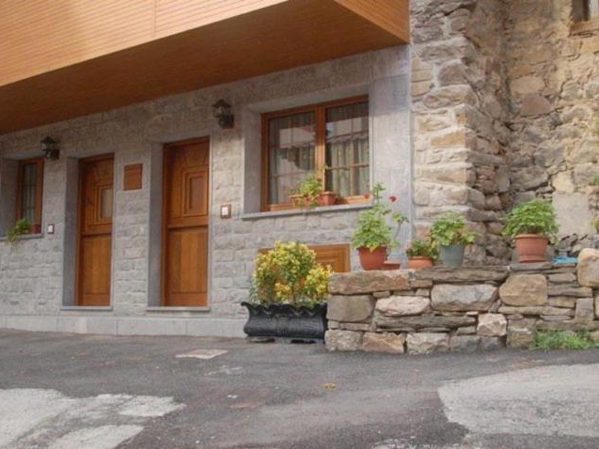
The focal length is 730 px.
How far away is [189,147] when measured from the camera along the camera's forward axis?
9874mm

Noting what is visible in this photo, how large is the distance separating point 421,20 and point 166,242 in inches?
177

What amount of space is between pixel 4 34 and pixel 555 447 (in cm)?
836

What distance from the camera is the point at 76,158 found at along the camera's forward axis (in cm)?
1095

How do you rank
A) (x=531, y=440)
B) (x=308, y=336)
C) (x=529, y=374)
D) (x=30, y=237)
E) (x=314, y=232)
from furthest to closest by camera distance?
(x=30, y=237)
(x=314, y=232)
(x=308, y=336)
(x=529, y=374)
(x=531, y=440)

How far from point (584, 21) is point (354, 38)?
254 cm

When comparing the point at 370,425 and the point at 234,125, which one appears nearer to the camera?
the point at 370,425

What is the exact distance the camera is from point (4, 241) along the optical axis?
11.5 meters

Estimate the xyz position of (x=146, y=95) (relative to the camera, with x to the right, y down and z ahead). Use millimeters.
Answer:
(-2026, -1709, 9598)

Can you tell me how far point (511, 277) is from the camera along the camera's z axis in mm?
5916

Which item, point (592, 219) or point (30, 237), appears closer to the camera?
point (592, 219)

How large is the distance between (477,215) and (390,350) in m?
1.99

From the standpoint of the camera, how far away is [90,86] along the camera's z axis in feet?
30.2

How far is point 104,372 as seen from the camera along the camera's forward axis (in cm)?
596

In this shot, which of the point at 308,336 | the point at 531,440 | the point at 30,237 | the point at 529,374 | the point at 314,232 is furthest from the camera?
the point at 30,237

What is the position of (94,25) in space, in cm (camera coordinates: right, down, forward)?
(-228, -221, 807)

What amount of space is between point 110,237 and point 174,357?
14.7ft

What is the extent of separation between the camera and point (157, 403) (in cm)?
465

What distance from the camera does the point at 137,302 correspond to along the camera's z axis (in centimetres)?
968

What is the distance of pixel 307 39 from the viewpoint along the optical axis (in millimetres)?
7567

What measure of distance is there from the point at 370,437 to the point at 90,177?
27.9 feet

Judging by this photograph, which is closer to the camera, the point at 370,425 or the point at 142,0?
the point at 370,425

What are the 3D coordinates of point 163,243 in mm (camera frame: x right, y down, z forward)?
(-1849, 261, 9849)
